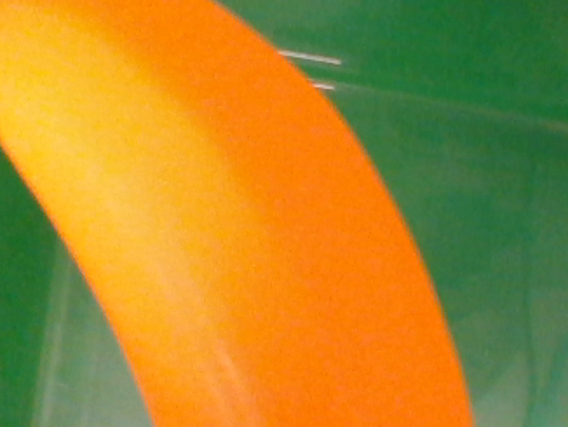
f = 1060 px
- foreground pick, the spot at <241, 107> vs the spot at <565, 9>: the spot at <241, 107>
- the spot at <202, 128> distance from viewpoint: 4.5 in
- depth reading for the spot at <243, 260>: 4.3 in
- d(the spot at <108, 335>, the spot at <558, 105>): 5.3 in
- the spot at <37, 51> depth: 4.7 in
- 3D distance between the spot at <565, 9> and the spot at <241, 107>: 6.6 in
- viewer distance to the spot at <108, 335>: 11.6 in
